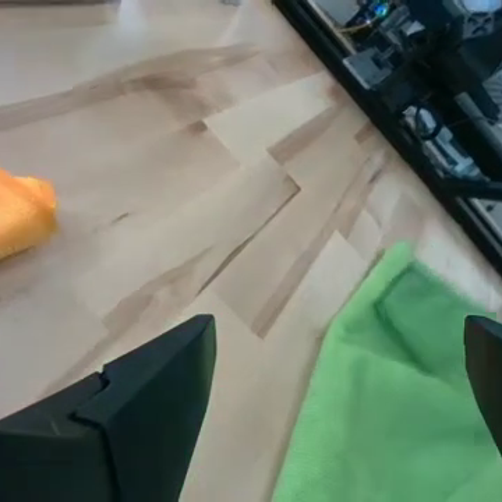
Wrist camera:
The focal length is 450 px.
**State whether the gripper appears to the left or right of the cloth @ column 389, row 444 in the photo.
[A] left [B] right**
A

**Moving forward 9 cm, would the gripper's fingertips go farther than the cloth @ column 389, row 444?
[A] Yes [B] No**
B

